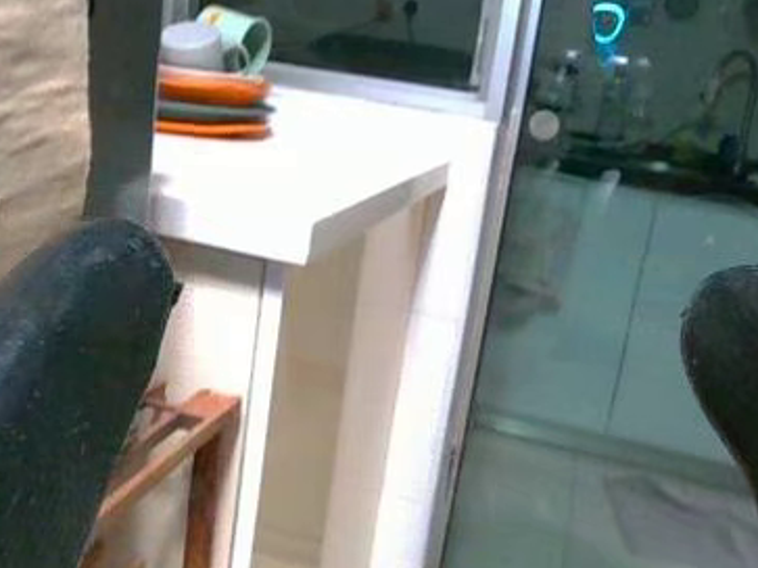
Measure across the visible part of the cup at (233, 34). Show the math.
Real size ≈ 6.5 cm
Edges: (225, 67), (240, 12)
Size in pixels = √((240 − 225)² + (67 − 12)²) = 57 px
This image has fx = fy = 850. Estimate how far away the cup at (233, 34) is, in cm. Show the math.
Distance from the camera = focal length × real size ÷ size in pixels = 850 × 6.5 ÷ 57 = 96.9 cm
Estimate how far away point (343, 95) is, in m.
1.114
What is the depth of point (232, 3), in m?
1.156
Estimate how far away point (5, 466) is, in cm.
6.2
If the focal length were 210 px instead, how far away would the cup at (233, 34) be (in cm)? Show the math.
Distance from the camera = focal length × real size ÷ size in pixels = 210 × 6.5 ÷ 57 = 23.9 cm
